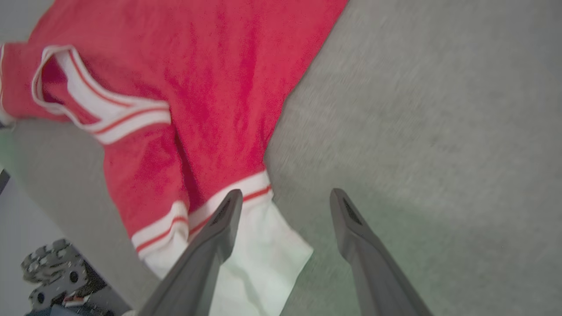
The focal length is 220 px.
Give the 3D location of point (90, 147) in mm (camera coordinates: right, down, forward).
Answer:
(-186, -9, 211)

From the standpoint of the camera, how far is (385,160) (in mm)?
150

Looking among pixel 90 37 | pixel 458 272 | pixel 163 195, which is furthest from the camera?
pixel 90 37

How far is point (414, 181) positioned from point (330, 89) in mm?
89

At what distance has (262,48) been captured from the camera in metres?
0.178

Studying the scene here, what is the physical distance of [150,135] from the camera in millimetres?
176

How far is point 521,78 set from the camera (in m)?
0.152

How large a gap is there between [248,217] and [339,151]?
80 millimetres

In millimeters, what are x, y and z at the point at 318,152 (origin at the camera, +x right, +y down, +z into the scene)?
(28, -3, 159)

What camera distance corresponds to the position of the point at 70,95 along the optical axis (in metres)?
0.189

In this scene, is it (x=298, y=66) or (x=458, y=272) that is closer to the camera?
(x=458, y=272)

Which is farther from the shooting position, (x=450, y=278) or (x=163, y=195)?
(x=163, y=195)

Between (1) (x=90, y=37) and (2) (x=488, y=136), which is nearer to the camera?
(2) (x=488, y=136)

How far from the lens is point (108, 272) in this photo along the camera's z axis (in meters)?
0.184

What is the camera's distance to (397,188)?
145mm

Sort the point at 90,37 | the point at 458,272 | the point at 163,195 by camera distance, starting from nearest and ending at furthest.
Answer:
the point at 458,272 → the point at 163,195 → the point at 90,37

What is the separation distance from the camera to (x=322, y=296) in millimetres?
140

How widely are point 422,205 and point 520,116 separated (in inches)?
3.79

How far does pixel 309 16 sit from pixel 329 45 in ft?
0.091

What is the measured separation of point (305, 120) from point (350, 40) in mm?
79

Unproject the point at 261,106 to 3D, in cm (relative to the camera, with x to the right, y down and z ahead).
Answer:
(-1.4, -3.9, 17.0)

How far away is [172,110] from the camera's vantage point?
0.179 m

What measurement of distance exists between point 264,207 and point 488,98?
178mm
